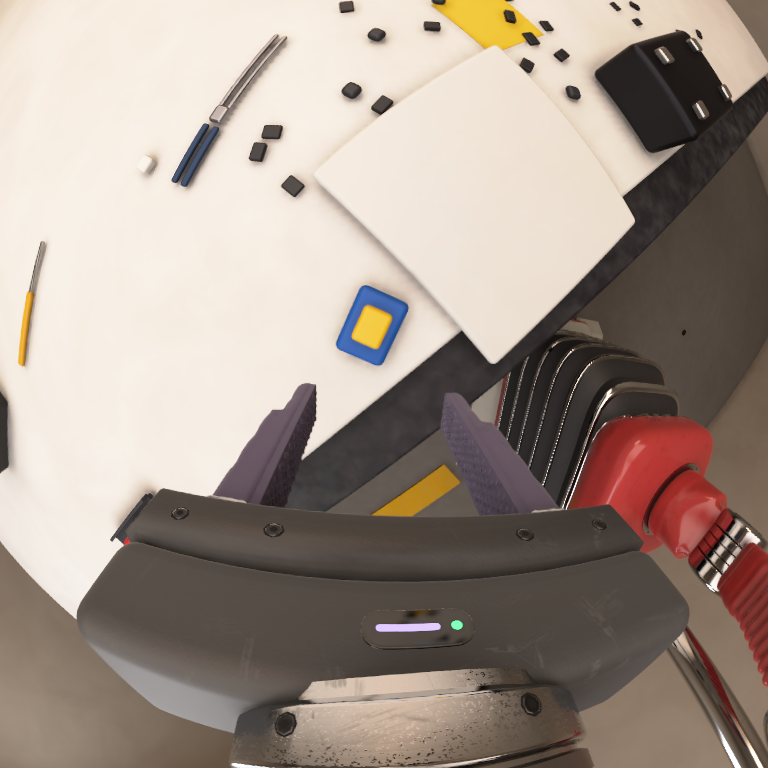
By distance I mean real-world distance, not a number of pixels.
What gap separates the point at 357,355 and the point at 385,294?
0.09 m

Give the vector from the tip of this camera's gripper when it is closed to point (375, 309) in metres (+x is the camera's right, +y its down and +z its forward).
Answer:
(-0.008, -0.108, 0.205)

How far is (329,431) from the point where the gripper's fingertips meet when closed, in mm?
296

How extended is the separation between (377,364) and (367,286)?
0.10 metres

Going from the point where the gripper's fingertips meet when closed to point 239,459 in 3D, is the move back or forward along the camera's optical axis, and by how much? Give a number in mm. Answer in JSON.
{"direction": "back", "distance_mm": 97}

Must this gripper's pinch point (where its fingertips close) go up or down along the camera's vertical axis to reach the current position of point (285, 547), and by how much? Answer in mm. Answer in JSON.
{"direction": "down", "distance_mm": 20}

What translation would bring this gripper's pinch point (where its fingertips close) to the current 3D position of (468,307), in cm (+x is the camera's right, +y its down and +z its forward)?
(11.4, -11.5, 21.4)

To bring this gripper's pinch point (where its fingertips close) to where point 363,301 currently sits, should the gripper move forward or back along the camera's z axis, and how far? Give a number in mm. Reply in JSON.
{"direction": "forward", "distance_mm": 207}

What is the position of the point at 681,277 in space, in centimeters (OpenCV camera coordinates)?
(149.7, -53.6, 114.6)

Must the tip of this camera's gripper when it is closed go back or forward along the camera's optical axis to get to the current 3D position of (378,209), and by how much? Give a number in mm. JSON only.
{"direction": "forward", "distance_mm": 165}

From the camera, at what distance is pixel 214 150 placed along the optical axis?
0.35m

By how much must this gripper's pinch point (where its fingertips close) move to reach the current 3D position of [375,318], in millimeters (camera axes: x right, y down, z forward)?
(-8, -96, 207)

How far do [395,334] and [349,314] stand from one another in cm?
6.5

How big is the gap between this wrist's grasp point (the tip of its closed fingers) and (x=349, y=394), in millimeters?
268

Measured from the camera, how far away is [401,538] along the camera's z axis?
0.224 ft

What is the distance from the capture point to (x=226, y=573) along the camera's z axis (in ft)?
0.17

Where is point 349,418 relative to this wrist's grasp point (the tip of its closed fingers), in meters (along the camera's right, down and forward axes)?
(-0.048, 0.036, 0.276)

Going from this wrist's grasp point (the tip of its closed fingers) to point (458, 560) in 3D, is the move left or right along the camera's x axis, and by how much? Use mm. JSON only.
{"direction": "right", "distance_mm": 18}

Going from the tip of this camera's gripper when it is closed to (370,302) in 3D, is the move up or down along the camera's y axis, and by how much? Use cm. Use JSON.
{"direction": "up", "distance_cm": 11.8}

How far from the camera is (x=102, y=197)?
1.144 feet
